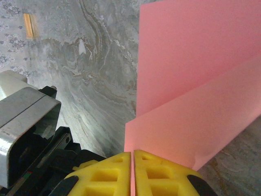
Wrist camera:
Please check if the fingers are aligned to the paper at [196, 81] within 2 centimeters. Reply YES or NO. NO
